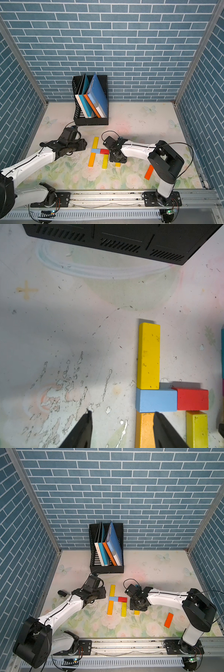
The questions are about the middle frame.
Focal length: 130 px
2.5 inches forward along the gripper axis — would that still leave it short of the yellow block near (148, 356)?
A: Yes B: No
A
Please tell me how far I should go up or down in the gripper frame to center on the yellow leg near (196, 427).
A: down: 4 inches B: up: 4 inches
A
Determine whether the orange block near (144, 429) is positioned to the right of the gripper in the frame.
A: Yes B: No
A
How far to the left or right of where the gripper is pointing is the yellow leg near (196, 427)?
A: right: 4 inches B: left: 4 inches
A
